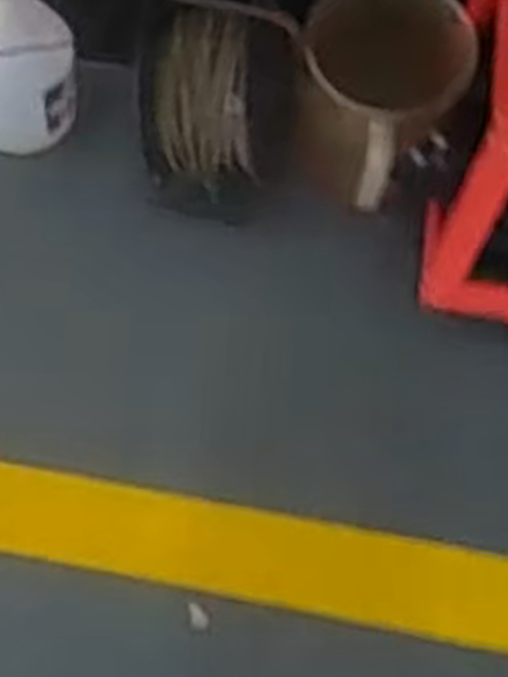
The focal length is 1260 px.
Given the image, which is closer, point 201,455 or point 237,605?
point 237,605

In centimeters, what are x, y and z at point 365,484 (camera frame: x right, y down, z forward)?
(13.5, 18.0, 159.1)

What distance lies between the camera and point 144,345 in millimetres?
1604

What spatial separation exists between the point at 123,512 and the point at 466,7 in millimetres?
701

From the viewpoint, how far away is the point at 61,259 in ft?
5.22

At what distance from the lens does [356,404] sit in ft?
5.22

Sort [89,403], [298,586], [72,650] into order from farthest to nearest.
[89,403] → [298,586] → [72,650]

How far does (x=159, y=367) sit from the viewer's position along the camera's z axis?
1609mm

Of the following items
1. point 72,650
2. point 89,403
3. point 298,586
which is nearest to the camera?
point 72,650

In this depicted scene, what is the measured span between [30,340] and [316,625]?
53.0cm

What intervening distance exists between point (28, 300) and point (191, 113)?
0.33 meters

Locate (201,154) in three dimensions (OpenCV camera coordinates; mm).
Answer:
(-63, -222, 1505)

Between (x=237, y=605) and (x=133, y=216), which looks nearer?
(x=237, y=605)

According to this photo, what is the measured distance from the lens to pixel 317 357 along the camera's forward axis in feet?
5.16

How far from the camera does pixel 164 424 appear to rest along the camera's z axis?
5.335 ft

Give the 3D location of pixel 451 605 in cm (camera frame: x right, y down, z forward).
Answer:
(22.0, 30.0, 146.9)

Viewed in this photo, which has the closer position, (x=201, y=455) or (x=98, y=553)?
(x=98, y=553)

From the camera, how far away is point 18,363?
5.286 ft

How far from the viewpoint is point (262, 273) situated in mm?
1560

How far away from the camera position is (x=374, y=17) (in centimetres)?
147.2

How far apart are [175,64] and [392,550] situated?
0.61m

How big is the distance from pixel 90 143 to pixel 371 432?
0.50 metres

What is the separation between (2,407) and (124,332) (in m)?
0.19
